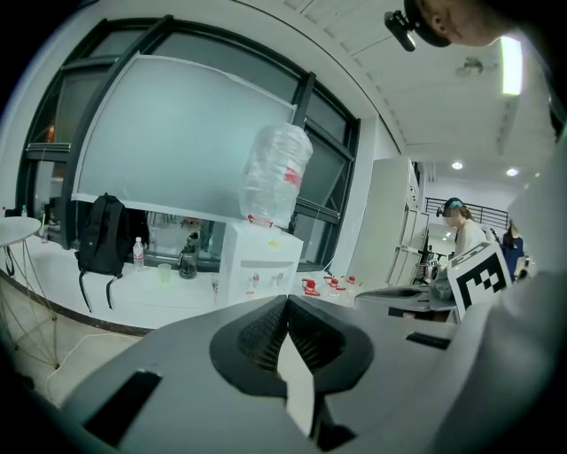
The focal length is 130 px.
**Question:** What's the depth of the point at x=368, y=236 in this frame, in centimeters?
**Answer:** Estimated at 129.4 centimeters.

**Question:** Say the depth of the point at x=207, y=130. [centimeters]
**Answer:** Close to 77.1 centimeters.

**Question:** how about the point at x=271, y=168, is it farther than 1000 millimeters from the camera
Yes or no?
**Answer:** No

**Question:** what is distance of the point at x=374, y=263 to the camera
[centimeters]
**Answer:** The point at x=374, y=263 sits about 118.6 centimeters away.

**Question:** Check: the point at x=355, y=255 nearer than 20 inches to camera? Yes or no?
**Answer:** No

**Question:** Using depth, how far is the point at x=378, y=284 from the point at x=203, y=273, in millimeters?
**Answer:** The distance is about 1539 millimeters.

